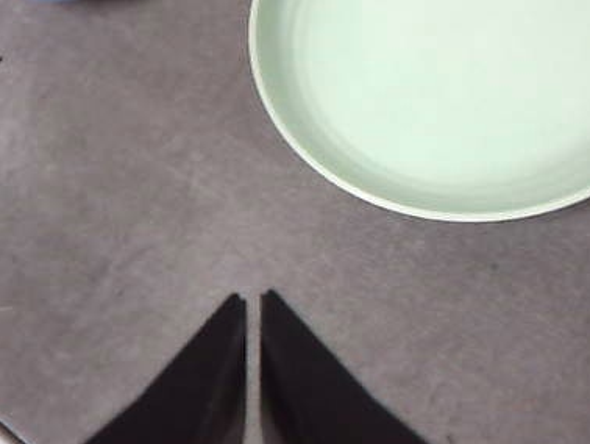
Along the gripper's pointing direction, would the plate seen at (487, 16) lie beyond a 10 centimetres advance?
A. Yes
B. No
A

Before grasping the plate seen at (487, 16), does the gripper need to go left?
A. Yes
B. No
B

